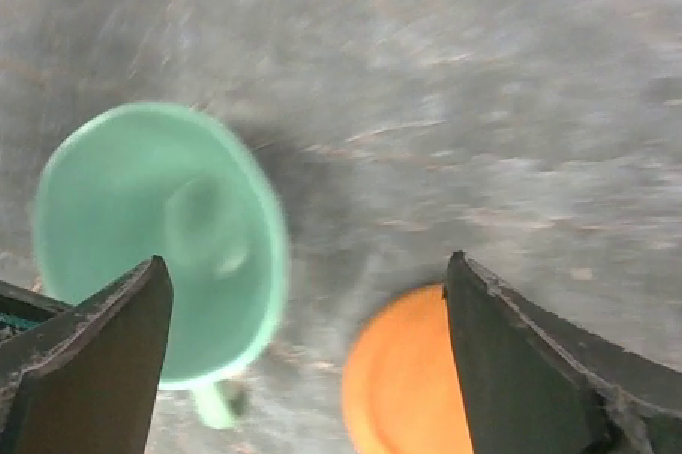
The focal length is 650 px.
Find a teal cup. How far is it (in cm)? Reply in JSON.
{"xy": [156, 189], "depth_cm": 26.2}
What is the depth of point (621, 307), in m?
0.252
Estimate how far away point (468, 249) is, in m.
0.259
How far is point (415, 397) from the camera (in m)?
0.259
